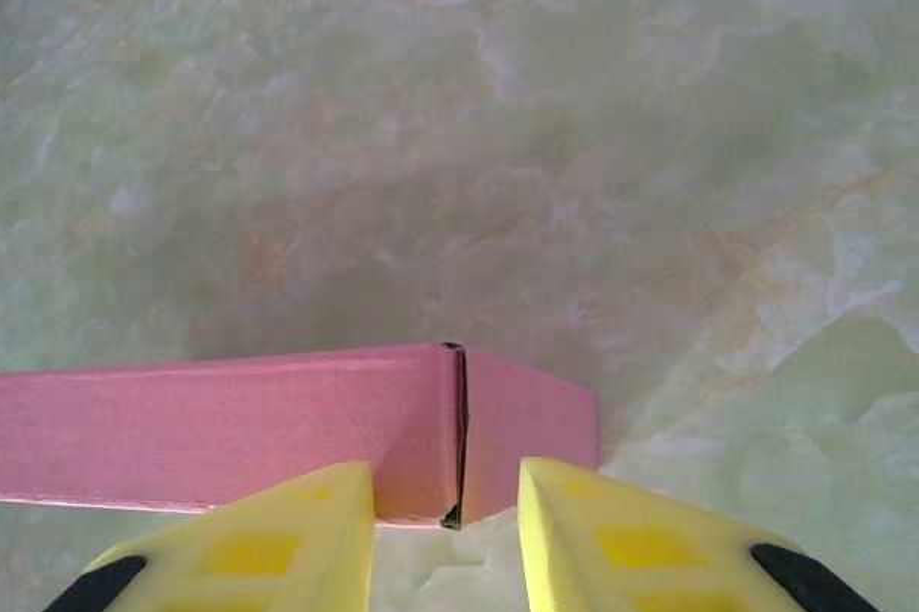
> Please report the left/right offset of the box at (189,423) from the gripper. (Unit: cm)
left 5.0 centimetres
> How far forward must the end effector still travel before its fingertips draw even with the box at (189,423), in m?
0.021 metres
